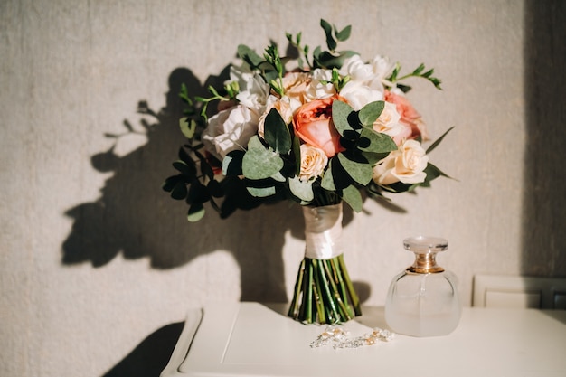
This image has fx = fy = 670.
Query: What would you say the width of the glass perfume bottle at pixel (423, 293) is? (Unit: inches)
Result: approximately 2.9in
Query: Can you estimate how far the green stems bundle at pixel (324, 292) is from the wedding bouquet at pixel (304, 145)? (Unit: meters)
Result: approximately 0.182m
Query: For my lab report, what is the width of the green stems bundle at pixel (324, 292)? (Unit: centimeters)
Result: approximately 7.2cm
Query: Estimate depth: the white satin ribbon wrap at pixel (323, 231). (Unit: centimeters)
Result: approximately 74.7cm
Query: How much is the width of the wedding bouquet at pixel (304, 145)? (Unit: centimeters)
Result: approximately 29.5cm
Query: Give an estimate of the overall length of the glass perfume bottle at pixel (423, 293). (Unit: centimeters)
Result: approximately 10.5cm
